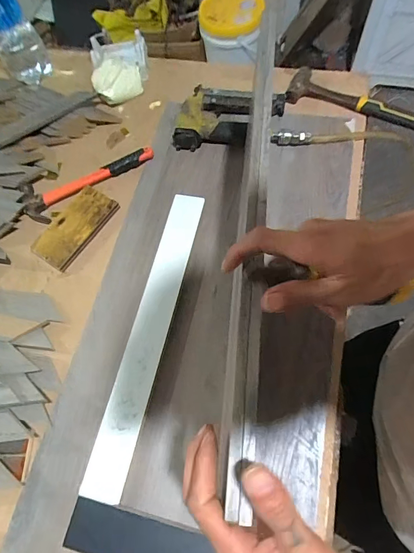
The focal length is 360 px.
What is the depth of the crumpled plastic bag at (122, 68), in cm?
76.8
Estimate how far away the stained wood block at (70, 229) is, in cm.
62.2
